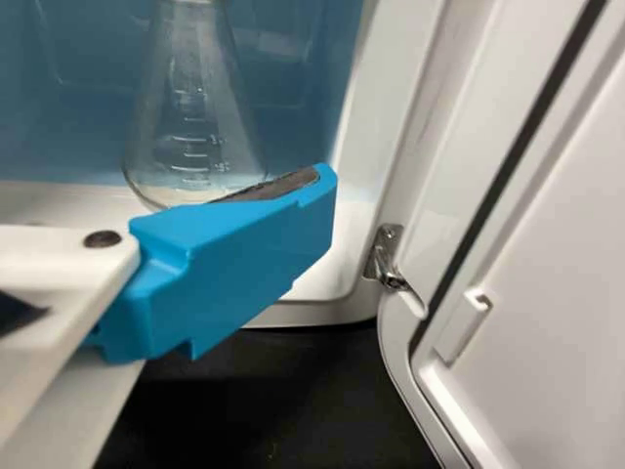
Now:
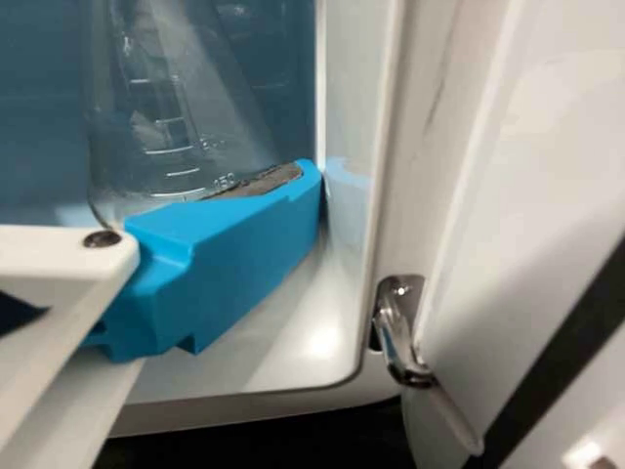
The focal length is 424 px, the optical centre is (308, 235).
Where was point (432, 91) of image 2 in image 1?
[423, 124]
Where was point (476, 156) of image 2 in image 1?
[440, 156]
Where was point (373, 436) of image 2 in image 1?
[354, 342]
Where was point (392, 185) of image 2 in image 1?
[397, 168]
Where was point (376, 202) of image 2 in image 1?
[387, 177]
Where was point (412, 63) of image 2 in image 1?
[416, 111]
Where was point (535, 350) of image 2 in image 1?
[456, 244]
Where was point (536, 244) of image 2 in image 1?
[461, 194]
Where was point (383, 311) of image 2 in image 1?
[377, 247]
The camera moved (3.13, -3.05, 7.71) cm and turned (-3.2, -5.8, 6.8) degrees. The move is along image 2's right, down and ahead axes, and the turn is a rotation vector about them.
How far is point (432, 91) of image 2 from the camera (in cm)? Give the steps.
Match in image 1: (423, 124)
Lens distortion: small
With the camera's turn undone = (423, 124) rotated by (3.2, 5.8, -6.8) degrees = (457, 78)
Disparity in x = 457 - 432 = 25 px
Pixels from centre = 457 - 308 = 149 px
Depth = (focal length × move right - pixels from centre × move ahead) / disparity = (424 × 3.13 - 149 × 7.71) / 25 = (1327.12 - 1148.79) / 25 = 178.33 / 25 = 7.1 cm
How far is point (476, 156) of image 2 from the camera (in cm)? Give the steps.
Match in image 1: (440, 156)
Lens distortion: small
With the camera's turn undone = (440, 156) rotated by (3.2, 5.8, -6.8) degrees = (478, 109)
Disparity in y = 109 - 156 = -47 px
Pixels from centre = 109 - 235 = -126 px
Depth = (focal length × move down - pixels from centre × move ahead) / disparity = (424 × (-3.05) - (-126) × 7.71) / (-47) = (-1293.2 - (-971.46)) / (-47) = -321.74 / (-47) = 6.8 cm
